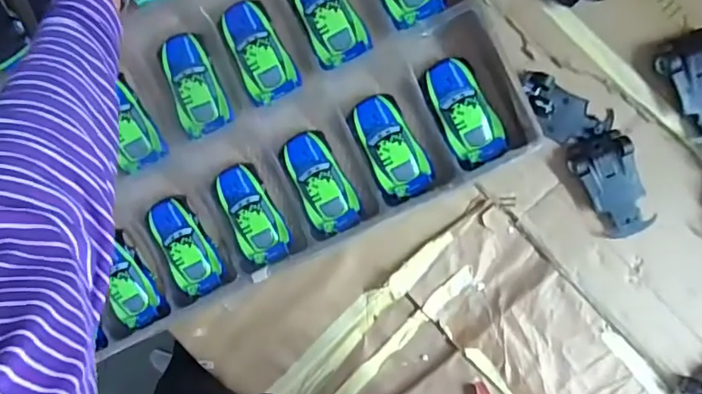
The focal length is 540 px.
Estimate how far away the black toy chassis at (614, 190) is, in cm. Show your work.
Opposite edges: (594, 133), (625, 237)
Real size ≈ 11.3 cm
Size in the image = √((625 − 594)² + (237 − 133)²) = 109 px
Depth = focal length × real size ÷ size in the image = 540 × 11.3 ÷ 109 = 56.0 cm
